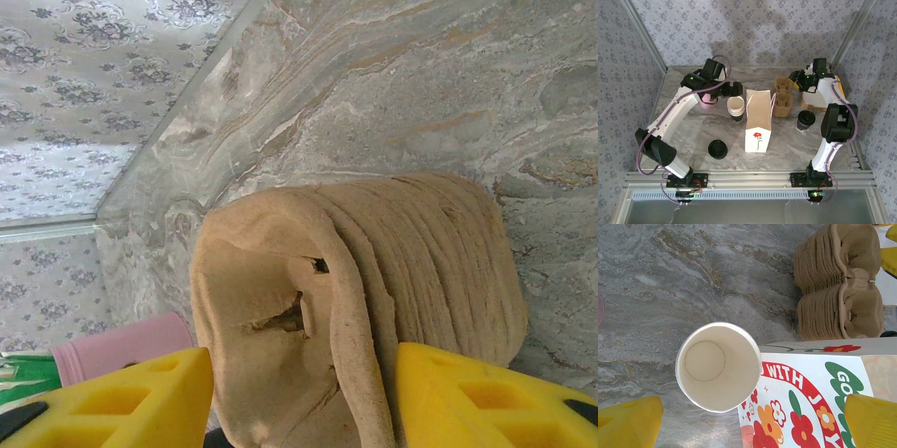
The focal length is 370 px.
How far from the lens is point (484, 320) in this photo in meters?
0.135

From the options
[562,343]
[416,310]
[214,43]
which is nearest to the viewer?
[416,310]

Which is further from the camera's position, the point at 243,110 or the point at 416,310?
the point at 243,110

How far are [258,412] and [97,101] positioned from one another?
437 millimetres

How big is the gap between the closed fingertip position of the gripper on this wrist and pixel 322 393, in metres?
0.067

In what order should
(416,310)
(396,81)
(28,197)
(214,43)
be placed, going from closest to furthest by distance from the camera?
(416,310) < (396,81) < (214,43) < (28,197)

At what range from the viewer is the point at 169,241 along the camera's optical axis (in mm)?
521

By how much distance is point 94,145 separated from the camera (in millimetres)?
547

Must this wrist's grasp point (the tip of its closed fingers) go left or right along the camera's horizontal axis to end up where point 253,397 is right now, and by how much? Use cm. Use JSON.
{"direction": "left", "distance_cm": 2.2}

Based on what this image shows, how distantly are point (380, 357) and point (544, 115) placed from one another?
159 mm

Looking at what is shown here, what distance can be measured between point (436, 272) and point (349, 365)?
1.79 inches

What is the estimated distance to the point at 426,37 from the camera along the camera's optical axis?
21.9cm

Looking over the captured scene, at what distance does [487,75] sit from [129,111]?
0.446 metres

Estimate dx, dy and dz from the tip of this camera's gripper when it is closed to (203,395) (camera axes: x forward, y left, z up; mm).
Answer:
(-7, 24, -5)

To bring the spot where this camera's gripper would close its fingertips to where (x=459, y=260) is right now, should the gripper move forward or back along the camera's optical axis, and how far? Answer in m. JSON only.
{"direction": "forward", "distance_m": 0.037}

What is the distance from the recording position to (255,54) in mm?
337

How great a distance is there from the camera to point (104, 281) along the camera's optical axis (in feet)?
2.767

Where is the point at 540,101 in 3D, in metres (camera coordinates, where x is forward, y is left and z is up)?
(0.181, -0.120, 0.062)

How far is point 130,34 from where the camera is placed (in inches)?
14.20

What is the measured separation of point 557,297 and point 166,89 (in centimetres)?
46.3

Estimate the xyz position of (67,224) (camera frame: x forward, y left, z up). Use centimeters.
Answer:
(81.1, 52.3, 0.0)

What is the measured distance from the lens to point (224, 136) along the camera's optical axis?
38.8cm

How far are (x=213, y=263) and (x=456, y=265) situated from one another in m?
0.100

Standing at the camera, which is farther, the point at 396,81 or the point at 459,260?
the point at 396,81

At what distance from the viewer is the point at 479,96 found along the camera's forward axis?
0.202 metres

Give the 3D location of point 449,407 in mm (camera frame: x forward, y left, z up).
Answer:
(62, -25, -31)

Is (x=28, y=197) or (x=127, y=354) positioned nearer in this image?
(x=127, y=354)
